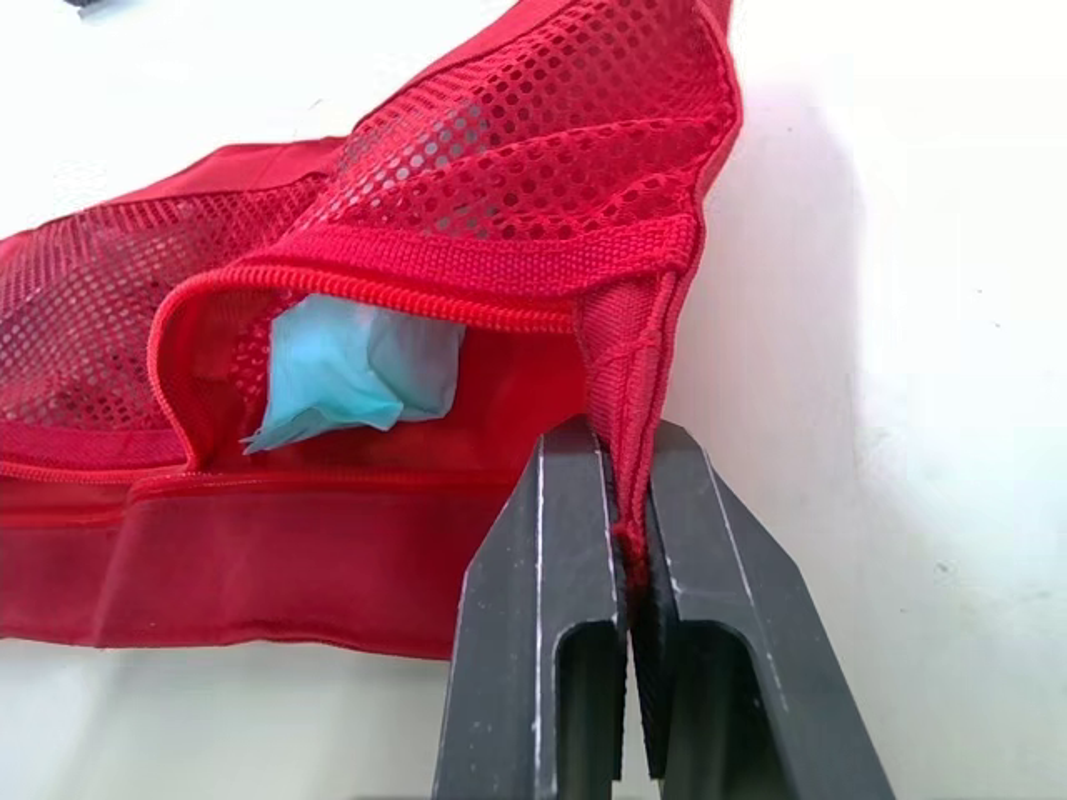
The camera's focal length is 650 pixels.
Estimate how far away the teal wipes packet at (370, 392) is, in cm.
12.1
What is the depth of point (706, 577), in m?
0.061
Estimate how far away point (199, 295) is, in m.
0.114
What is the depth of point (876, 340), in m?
0.115
